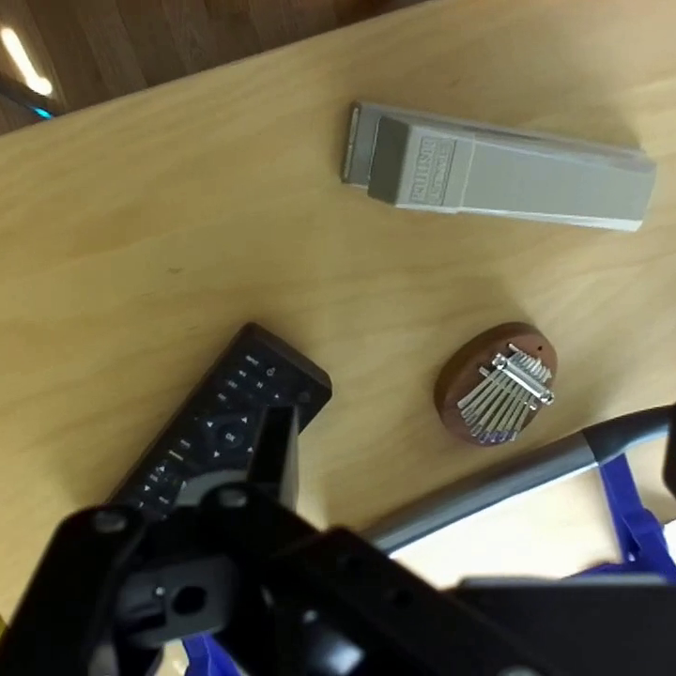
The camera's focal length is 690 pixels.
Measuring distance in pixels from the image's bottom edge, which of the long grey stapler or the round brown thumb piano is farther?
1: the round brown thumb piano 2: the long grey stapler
2
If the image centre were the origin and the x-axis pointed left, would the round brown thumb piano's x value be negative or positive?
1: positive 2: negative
2
